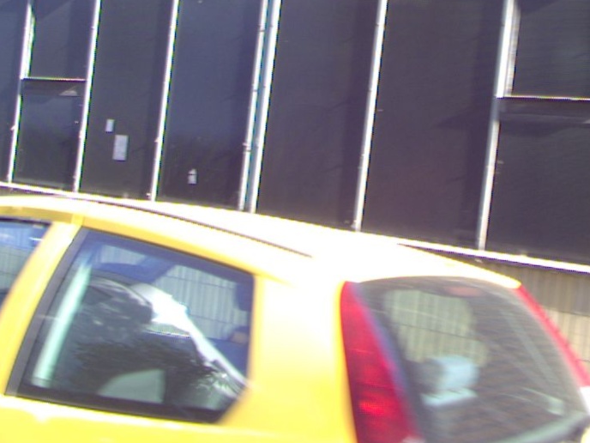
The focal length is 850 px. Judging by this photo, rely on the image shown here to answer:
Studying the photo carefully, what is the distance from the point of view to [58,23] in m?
8.23

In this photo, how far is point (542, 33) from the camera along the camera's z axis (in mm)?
5328

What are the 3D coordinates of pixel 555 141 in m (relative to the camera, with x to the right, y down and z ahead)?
(1.66, -0.49, 5.24)

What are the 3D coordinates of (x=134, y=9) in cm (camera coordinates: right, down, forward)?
(-138, -178, 754)

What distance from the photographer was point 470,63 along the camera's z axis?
557cm

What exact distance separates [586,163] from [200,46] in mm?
3410

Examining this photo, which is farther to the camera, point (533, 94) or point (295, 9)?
point (295, 9)

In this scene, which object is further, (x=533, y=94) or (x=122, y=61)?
(x=122, y=61)

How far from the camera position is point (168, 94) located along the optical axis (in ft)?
23.9

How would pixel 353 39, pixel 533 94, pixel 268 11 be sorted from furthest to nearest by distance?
pixel 268 11 > pixel 353 39 > pixel 533 94

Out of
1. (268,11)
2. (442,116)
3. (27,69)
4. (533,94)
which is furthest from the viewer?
(27,69)

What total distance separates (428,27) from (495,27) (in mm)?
518

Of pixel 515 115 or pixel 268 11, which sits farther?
pixel 268 11

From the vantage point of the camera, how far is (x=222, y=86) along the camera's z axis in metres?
6.88

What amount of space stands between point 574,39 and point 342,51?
173cm

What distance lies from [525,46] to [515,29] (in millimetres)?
163

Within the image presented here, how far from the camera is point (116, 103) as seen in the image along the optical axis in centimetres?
760

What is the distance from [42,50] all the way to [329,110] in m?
3.40

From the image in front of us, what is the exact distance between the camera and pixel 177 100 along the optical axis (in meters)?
7.18

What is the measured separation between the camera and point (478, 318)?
7.24ft

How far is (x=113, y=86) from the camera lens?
764 cm

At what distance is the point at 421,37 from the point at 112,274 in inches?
154

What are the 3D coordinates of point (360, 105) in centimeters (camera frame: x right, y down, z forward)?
(48, -80, 605)
